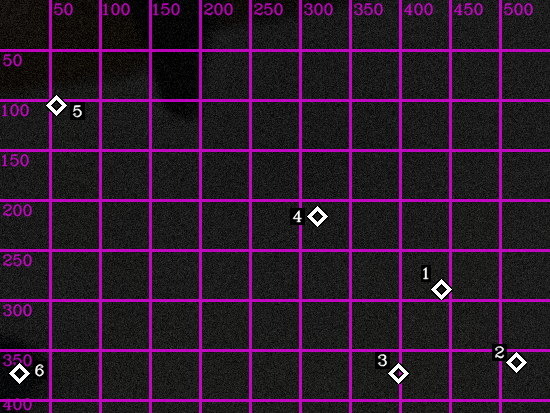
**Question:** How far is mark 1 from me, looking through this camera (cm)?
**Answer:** 57.1 centimetres, roughly.

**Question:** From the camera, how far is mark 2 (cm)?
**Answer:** 61.9 centimetres from the camera.

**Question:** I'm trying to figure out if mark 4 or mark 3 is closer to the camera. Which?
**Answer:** Mark 4 is the nearer one.

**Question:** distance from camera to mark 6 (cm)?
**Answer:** Depth: 56.5 centimetres.

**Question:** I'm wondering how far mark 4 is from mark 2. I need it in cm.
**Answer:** Roughly 30.9 centimetres.

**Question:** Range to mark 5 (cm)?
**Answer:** Looks like 47.2 centimetres.

